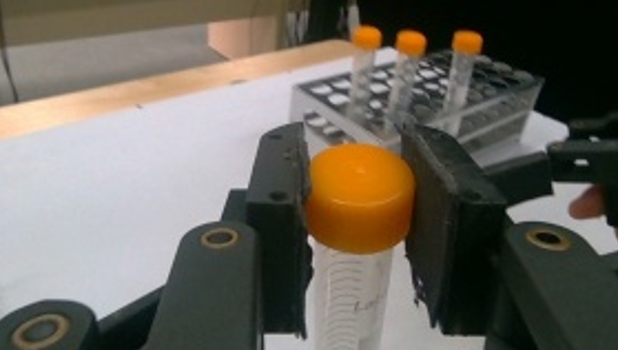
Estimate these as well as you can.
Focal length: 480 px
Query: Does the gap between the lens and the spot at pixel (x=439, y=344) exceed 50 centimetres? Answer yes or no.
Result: no
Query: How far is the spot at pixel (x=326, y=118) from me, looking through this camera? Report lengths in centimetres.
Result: I'd estimate 38 centimetres.
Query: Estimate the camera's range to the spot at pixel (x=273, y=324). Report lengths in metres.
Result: It's about 0.08 metres away.
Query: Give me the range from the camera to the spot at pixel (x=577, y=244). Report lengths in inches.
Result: It's about 3 inches away.
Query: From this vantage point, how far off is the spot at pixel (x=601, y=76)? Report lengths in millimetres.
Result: 999 millimetres.
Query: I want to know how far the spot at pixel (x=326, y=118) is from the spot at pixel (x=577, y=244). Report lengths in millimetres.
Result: I'd say 313 millimetres.
